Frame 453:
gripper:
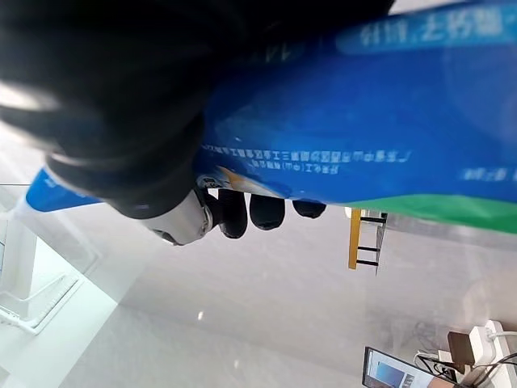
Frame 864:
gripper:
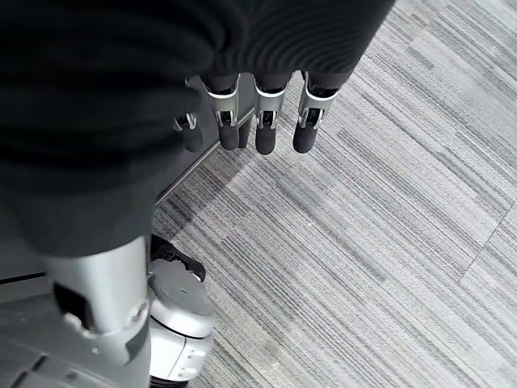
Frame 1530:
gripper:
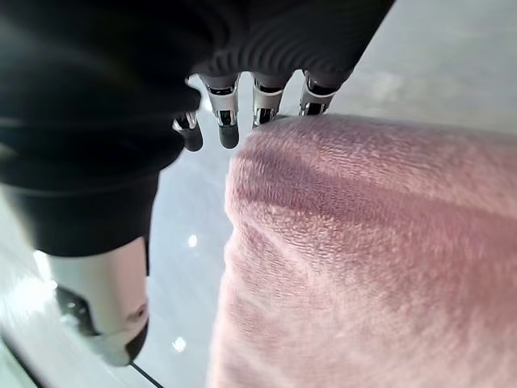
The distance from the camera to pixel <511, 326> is 5 inches.
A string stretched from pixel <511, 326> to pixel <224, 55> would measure 7 inches.
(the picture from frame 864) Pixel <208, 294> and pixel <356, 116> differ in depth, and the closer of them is pixel <208, 294>.
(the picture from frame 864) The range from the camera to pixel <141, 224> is 3 inches.
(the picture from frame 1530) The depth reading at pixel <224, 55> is 3 inches.
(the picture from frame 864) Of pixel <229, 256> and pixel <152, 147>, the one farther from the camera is pixel <229, 256>.
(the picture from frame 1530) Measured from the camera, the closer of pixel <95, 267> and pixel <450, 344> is pixel <95, 267>.
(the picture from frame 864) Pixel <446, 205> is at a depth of 24 inches.
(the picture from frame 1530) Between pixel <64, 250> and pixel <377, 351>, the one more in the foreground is pixel <64, 250>.
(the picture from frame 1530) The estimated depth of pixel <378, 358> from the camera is 6 inches.
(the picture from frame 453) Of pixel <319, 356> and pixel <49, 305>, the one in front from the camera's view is pixel <319, 356>.
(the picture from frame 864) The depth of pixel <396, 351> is 22 inches.
